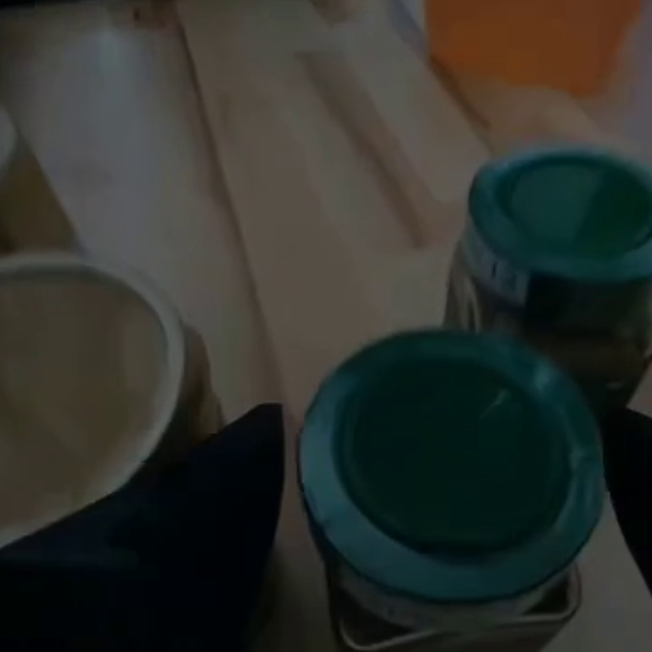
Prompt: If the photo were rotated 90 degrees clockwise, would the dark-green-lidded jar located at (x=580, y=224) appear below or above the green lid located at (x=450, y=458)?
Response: Below.

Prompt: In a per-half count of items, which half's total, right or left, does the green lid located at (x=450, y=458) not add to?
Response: Left.

